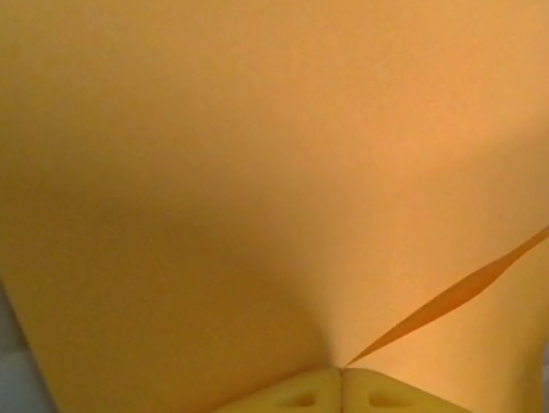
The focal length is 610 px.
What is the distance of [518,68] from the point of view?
111 millimetres

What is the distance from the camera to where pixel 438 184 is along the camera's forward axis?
102 millimetres

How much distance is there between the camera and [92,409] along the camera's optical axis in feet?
0.235

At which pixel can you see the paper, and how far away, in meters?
(240,65), 0.073 meters

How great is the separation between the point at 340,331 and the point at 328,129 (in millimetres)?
32

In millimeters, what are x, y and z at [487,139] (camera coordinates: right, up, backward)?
(39, 12, -109)

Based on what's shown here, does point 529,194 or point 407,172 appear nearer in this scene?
point 407,172

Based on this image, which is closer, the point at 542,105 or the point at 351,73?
the point at 351,73

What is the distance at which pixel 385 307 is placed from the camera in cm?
10.0

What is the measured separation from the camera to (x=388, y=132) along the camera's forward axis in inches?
3.60

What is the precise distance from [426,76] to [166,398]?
0.197 ft

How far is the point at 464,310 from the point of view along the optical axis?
0.115 metres

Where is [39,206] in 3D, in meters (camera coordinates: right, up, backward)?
(-0.023, 0.000, -0.063)

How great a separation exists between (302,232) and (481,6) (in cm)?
5.1

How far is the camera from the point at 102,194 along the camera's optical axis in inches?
2.62

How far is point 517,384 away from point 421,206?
0.063m

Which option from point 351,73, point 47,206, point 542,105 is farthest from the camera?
point 542,105

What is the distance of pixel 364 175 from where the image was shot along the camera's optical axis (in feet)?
0.296
